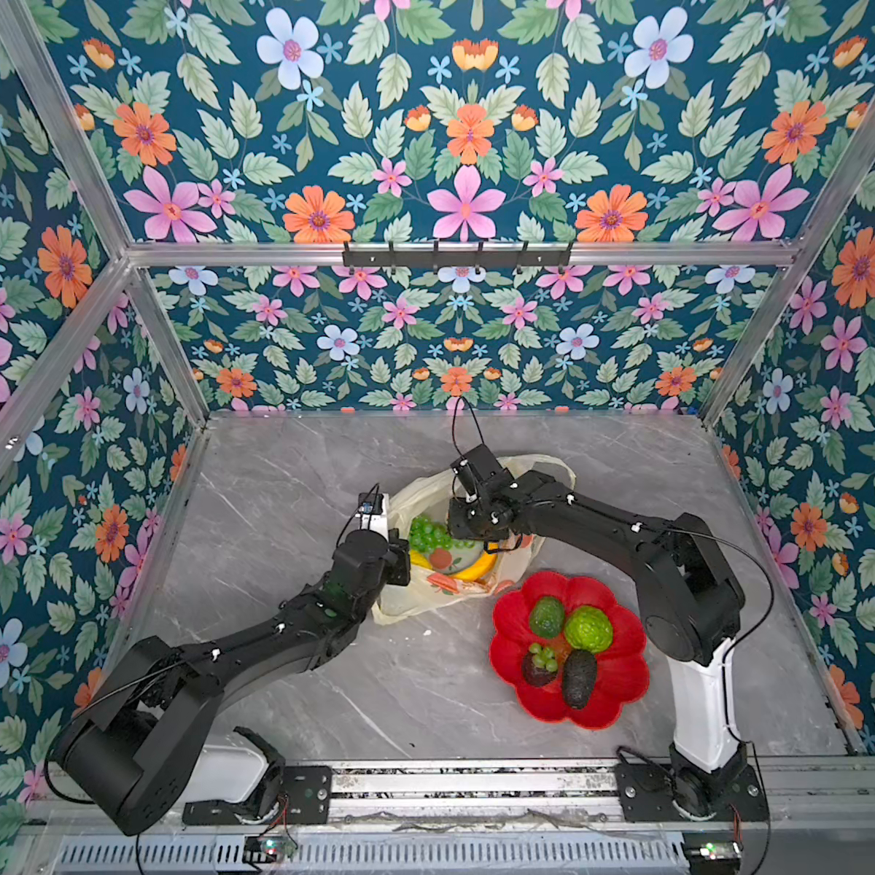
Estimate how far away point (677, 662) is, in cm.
55.8
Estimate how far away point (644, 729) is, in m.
0.813
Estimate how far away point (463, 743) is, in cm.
80.4
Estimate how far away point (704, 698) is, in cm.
58.6
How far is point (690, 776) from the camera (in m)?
0.660
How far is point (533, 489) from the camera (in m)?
0.705
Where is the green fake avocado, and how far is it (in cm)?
(546, 615), 87.5 cm
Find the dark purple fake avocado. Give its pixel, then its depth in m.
(578, 666), 0.828 m
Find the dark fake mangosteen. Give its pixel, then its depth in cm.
(539, 665), 82.0 cm
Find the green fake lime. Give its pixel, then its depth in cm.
(588, 627), 84.7 cm
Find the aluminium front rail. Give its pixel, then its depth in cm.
(806, 794), 76.9 cm
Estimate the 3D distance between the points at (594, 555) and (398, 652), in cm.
41.1
